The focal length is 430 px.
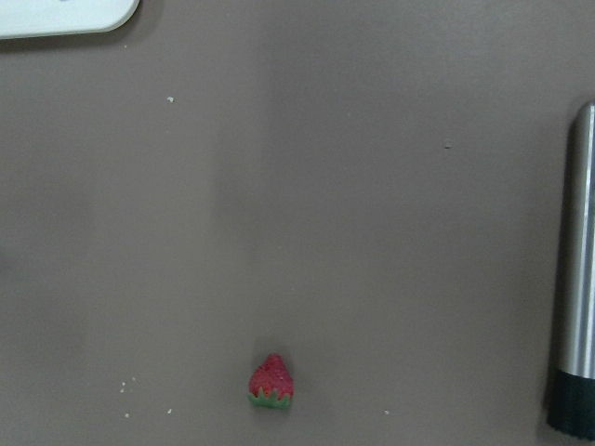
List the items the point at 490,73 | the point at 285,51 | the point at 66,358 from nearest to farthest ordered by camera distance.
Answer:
the point at 490,73 → the point at 285,51 → the point at 66,358

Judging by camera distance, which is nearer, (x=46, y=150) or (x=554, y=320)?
(x=554, y=320)

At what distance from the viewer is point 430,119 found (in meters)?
0.305

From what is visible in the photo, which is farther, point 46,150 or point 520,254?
point 46,150

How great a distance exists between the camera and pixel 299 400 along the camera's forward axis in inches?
12.34

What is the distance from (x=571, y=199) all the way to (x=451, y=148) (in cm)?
8.2

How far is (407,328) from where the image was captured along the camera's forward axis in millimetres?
300

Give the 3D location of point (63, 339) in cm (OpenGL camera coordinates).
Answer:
(-19.8, -9.9, -36.1)

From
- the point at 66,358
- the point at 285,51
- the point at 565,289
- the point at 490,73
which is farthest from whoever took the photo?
the point at 66,358

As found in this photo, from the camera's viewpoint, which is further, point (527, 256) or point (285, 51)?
point (285, 51)

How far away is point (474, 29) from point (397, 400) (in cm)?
26.6

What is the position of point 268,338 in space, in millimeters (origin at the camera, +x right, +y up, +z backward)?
(-23, -88, -322)

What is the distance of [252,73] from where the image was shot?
339 mm

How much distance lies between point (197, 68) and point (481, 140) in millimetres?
225

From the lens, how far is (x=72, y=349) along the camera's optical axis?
1.176 feet

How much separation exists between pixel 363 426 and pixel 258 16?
319 mm

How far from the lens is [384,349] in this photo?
0.993ft

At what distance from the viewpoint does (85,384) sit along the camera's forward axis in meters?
0.354

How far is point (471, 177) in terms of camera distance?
0.296 meters

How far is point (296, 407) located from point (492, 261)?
173 millimetres

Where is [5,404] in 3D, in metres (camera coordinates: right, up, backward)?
(-0.254, -0.159, -0.370)

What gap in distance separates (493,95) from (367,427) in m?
0.248

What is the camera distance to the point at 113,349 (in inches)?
13.78
